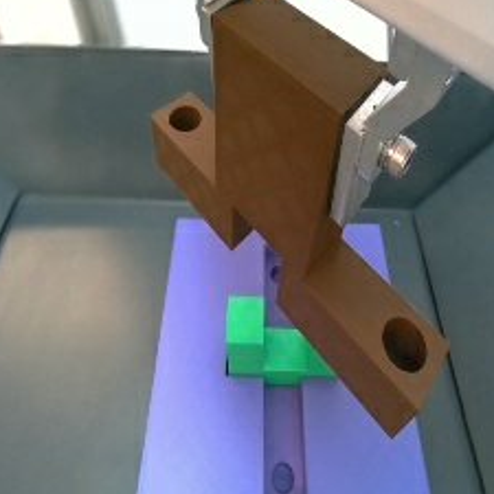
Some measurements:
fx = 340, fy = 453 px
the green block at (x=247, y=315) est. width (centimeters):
3
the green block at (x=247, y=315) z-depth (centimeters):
28
